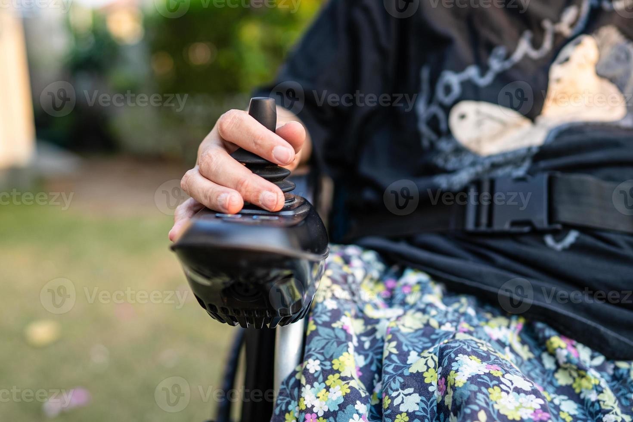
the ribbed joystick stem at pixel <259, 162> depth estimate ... 41 centimetres.
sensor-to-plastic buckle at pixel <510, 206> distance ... 49 centimetres.
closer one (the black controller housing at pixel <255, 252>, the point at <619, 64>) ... The black controller housing at pixel <255, 252>.
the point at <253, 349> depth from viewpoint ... 46 centimetres.
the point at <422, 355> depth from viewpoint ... 41 centimetres.
